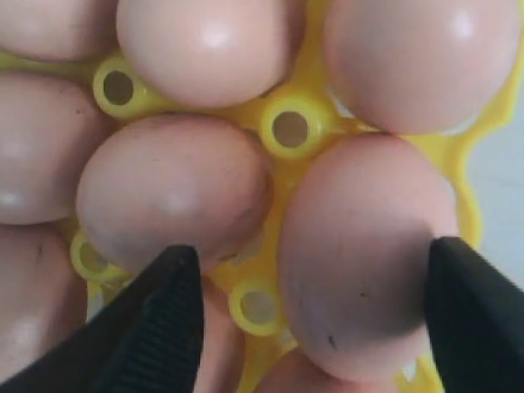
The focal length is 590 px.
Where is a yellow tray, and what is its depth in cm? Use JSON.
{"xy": [298, 120], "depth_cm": 14.0}
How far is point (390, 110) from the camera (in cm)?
12.3
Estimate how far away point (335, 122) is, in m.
0.138
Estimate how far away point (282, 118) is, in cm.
13.9
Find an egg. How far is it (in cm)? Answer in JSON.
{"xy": [422, 25], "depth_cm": 11.3}
